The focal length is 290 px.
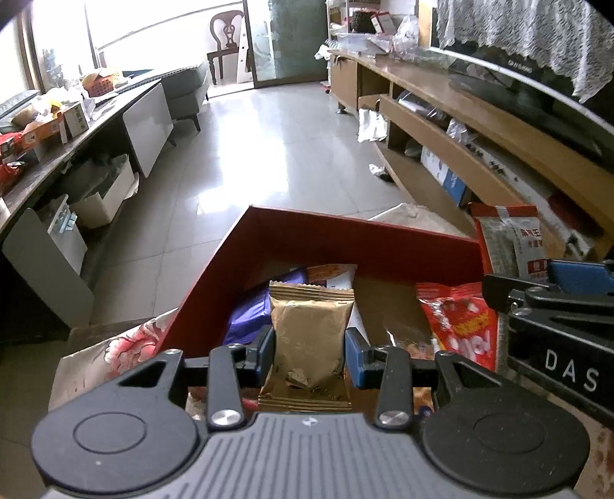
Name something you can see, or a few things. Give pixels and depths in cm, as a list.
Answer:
- tiled floor (246,146): 120.0 cm
- flowered cloth (127,346): 25.0 cm
- red bag (461,326): 17.5 cm
- purple packet (250,311): 21.2 cm
- small gold packet (309,330): 14.1 cm
- red box (384,246): 26.0 cm

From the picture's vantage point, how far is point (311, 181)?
3.109ft

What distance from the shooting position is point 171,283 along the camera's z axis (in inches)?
26.18

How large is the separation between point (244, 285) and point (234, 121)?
1530mm

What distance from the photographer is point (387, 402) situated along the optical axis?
6.6 centimetres

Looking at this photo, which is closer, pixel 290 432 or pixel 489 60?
pixel 290 432

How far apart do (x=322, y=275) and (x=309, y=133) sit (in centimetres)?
118.1

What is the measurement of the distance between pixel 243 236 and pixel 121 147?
0.81 m

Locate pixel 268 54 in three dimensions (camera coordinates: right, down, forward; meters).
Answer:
(-0.353, -1.825, 1.957)

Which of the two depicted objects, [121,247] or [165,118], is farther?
[165,118]

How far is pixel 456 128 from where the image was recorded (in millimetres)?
454

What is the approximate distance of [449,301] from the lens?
0.610 feet

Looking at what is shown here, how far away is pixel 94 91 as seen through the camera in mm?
1053

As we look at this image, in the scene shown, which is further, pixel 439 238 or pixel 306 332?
pixel 439 238

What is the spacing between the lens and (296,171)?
1002 mm

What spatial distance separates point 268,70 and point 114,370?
2.57 meters

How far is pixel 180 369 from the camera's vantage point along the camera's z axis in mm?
81

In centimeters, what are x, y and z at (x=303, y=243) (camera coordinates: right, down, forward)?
(-0.5, -2.2, 28.7)
